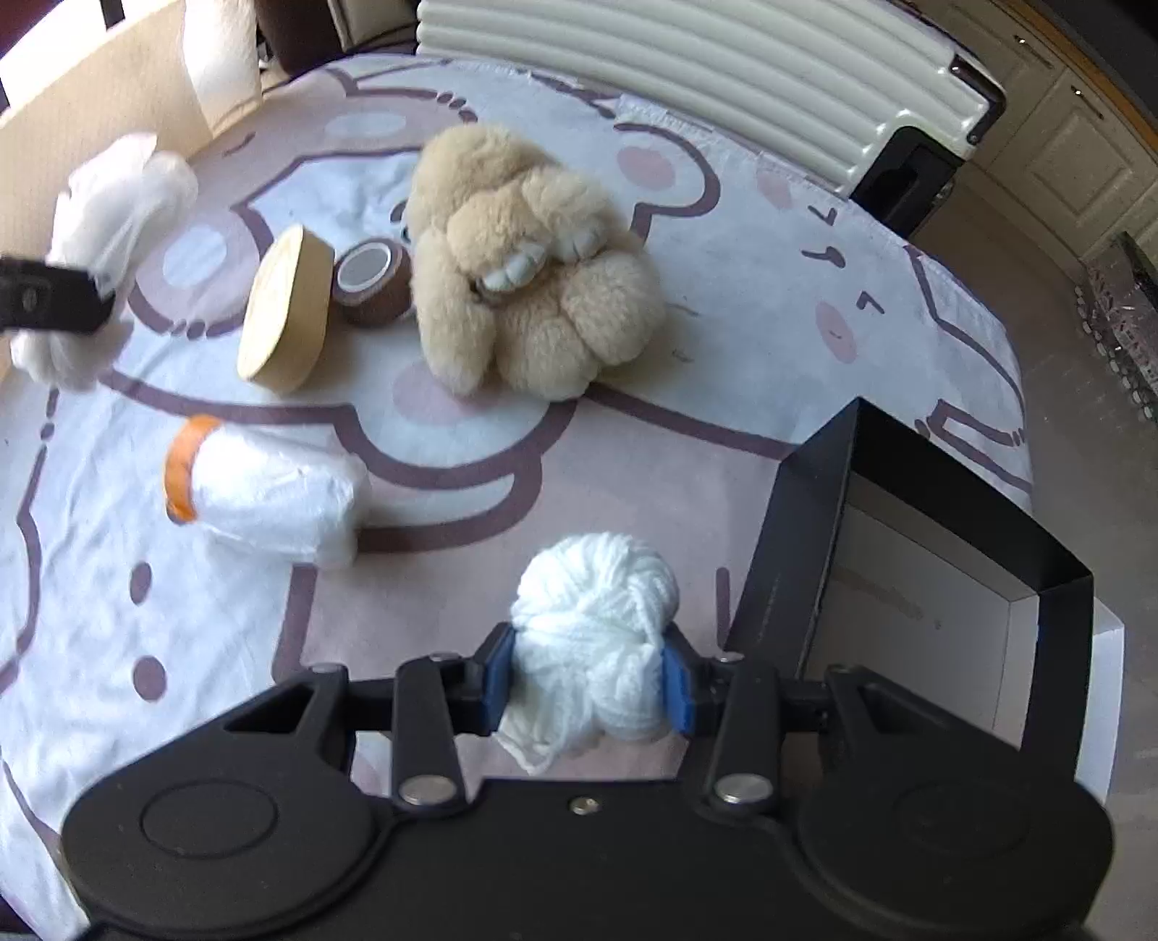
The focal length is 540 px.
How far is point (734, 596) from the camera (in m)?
0.23
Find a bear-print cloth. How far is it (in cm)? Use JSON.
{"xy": [138, 625], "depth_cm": 17.4}
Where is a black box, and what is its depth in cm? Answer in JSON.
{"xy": [890, 563], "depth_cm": 24.8}
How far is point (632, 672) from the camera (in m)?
0.12
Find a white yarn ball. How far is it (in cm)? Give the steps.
Location: (593, 609)
Edge pixels: (578, 750), (603, 533)
Apparent span = sqrt((603 - 578)^2 + (750 - 533)^2) = 218 px
Physical span ≈ 5.5 cm
Distance = focal length * physical span / apparent span = 540 * 5.5 / 218 = 13.6 cm
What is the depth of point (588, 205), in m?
0.21
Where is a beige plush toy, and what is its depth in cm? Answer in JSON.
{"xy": [533, 279], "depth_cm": 21.1}
